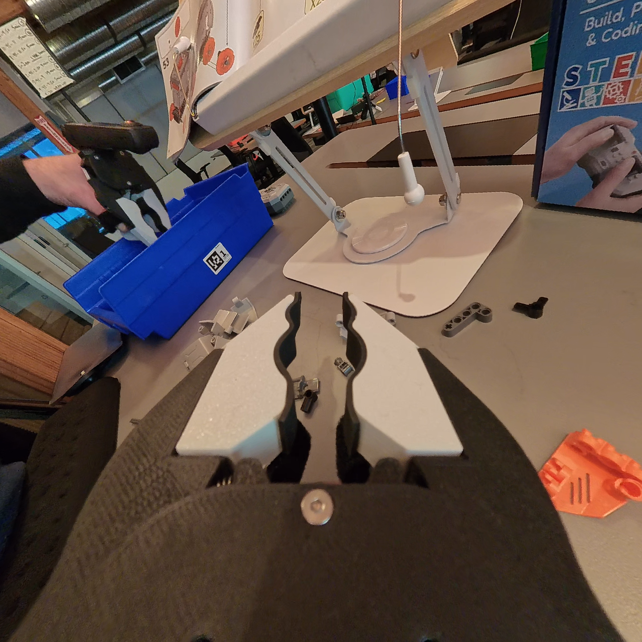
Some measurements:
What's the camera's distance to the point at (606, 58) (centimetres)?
The camera is 15.3 centimetres from the point at (606, 58).
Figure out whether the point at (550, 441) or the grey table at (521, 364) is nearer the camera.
I'd say the point at (550, 441).
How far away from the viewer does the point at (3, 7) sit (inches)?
Roughly 103.4 inches from the viewpoint.
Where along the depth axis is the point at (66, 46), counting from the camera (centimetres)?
I'd say 373.3 centimetres.
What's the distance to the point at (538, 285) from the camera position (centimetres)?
About 18.5 centimetres from the camera.
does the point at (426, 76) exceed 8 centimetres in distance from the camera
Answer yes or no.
yes
